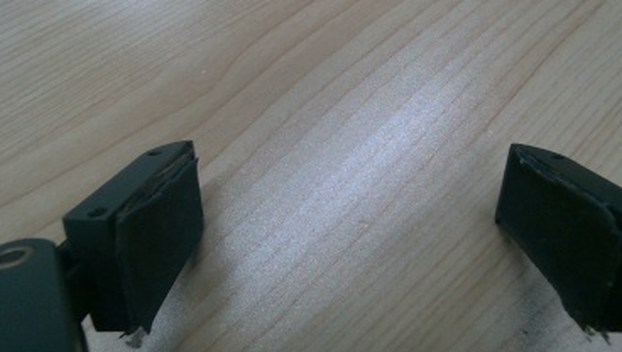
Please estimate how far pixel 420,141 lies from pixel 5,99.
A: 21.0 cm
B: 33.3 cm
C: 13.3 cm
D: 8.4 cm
C: 13.3 cm
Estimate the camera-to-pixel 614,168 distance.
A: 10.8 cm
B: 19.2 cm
A: 10.8 cm
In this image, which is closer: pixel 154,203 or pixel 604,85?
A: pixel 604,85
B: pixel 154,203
B: pixel 154,203
